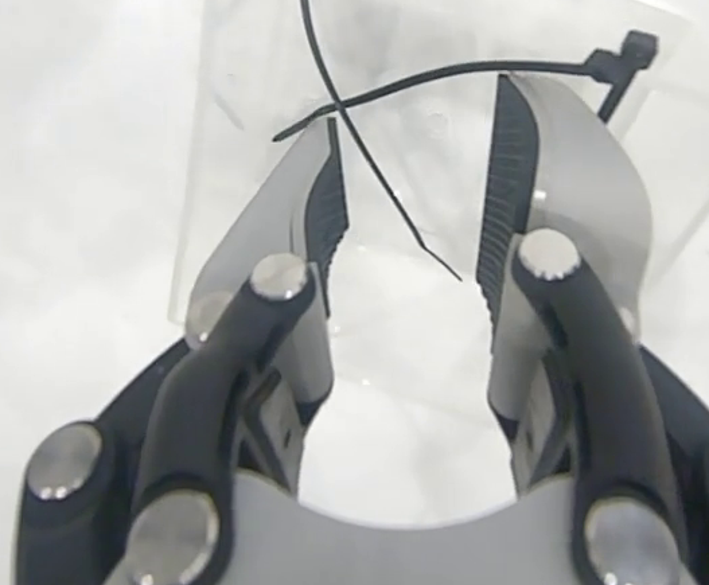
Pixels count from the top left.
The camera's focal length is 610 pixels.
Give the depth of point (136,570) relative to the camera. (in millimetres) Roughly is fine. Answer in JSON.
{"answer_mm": 75}
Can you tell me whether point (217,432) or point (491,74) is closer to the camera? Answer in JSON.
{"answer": "point (217,432)"}
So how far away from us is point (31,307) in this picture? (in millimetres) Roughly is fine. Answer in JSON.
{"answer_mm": 229}
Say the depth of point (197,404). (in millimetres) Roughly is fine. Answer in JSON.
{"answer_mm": 78}
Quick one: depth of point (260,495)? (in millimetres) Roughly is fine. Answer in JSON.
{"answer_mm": 78}
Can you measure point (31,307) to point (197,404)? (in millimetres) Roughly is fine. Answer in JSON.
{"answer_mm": 178}
